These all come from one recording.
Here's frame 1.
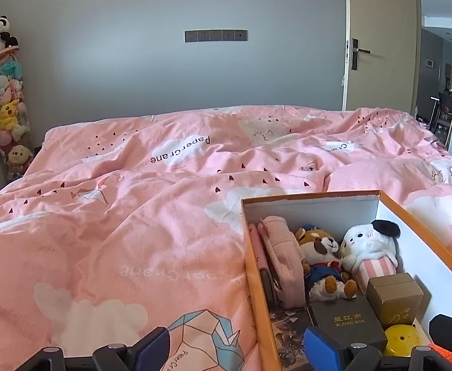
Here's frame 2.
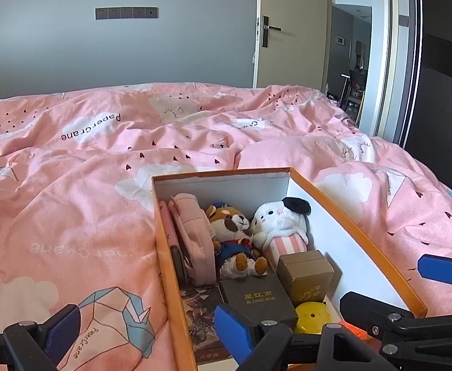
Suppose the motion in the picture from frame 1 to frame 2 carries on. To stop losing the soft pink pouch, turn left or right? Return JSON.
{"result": "left"}
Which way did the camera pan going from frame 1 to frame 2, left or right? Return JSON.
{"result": "right"}
